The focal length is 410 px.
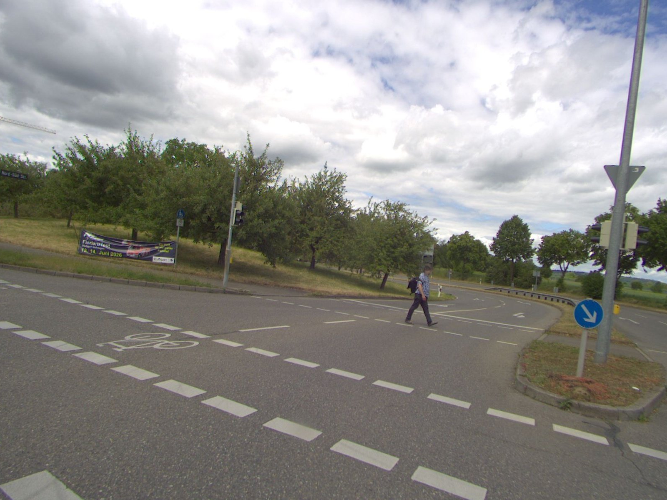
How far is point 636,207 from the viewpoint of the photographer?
1916 inches

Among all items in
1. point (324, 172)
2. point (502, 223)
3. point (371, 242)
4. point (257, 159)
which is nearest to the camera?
point (257, 159)

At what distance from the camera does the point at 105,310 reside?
8026mm

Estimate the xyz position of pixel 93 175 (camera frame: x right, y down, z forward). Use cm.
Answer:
(-1285, -385, 2226)

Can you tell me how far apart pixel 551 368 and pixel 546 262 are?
61830 mm

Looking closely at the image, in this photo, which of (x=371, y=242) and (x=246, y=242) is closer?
(x=246, y=242)

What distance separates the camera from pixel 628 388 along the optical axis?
19.9ft

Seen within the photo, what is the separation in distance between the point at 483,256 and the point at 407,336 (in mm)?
72664

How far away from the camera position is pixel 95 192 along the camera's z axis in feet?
75.2

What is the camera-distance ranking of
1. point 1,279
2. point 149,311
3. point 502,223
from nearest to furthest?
point 149,311, point 1,279, point 502,223

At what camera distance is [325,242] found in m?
28.7

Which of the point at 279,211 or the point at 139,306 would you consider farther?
the point at 279,211

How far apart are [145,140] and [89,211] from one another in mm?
5688

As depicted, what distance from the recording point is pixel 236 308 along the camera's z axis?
427 inches

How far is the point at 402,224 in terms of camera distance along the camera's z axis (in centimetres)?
2788

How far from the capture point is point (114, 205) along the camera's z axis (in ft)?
79.5

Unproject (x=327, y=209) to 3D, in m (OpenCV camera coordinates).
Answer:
(-0.46, -2.90, 30.85)

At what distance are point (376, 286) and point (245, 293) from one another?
1746 centimetres

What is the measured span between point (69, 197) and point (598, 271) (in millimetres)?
58080

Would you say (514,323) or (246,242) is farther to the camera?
(246,242)

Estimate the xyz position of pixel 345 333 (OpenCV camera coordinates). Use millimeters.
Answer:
(274, 1764, 8962)

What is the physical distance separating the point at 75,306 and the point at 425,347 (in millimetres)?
6972

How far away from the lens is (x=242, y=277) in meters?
20.0
